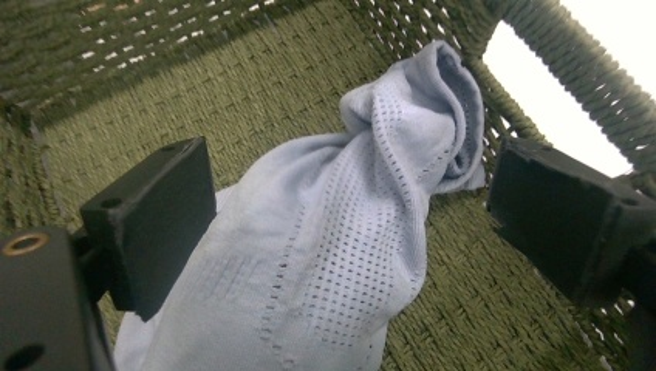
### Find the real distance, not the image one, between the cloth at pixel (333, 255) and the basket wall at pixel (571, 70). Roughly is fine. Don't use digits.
Eleven centimetres.

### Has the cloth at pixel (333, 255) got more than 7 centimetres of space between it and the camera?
Yes.

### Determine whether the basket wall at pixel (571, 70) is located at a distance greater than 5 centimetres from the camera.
Yes.

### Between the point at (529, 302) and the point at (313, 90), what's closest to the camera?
The point at (529, 302).

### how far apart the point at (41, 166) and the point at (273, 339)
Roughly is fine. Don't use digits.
Twenty-one centimetres.

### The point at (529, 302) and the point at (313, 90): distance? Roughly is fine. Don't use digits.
Twenty centimetres.

